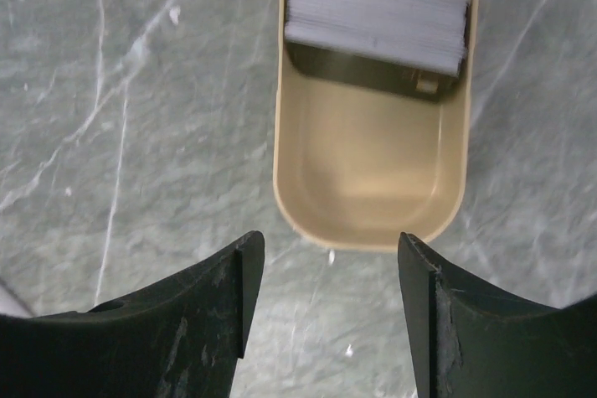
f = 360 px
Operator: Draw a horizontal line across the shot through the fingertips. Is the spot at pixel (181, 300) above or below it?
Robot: below
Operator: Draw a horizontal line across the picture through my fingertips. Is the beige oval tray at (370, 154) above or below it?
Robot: above
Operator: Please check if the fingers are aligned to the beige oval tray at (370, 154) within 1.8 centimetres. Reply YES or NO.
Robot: NO
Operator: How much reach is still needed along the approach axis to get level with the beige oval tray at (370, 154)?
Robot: 8.7 centimetres
